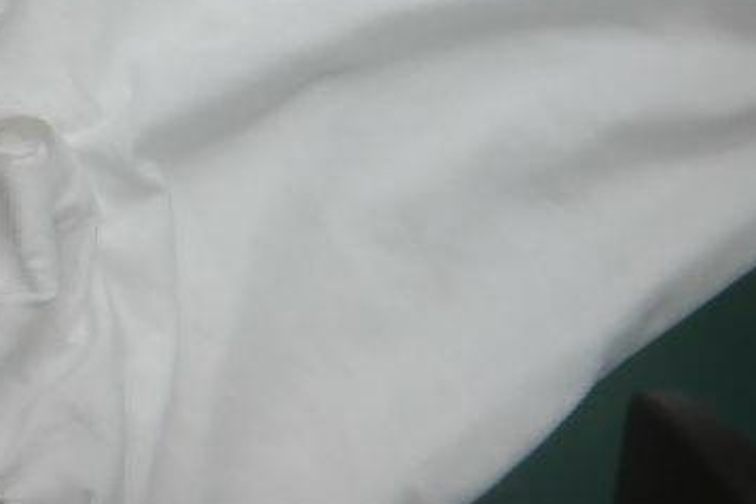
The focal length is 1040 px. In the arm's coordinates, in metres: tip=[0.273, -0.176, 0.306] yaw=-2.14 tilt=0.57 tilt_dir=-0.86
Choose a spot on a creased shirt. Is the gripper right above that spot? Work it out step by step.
Creased shirt: pixel (420, 96)
Spot straight below the gripper: (169, 420)
Gap right in the image ≈ 0.091 m
Gap up in the image ≈ 0.110 m
Image right, in the arm's axes = (cos(yaw), sin(yaw)) = (cos(-2.14), sin(-2.14)) = (-0.539, -0.842)
Image up, in the arm's axes = (-sin(yaw), cos(yaw)) = (0.842, -0.539)
Move = gap right × image right + gap up × image up = 0.091 × (-0.539, -0.842) + 0.110 × (0.842, -0.539) = (0.044, -0.136) m
Target = tip + move = (0.273, -0.176) + (0.044, -0.136) = (0.317, -0.312) m
Distance to move = √(0.044² + (-0.136)²) = 0.143 m
Lined up (within 0.02 m)? 0.143 ≥ 0.02, so no
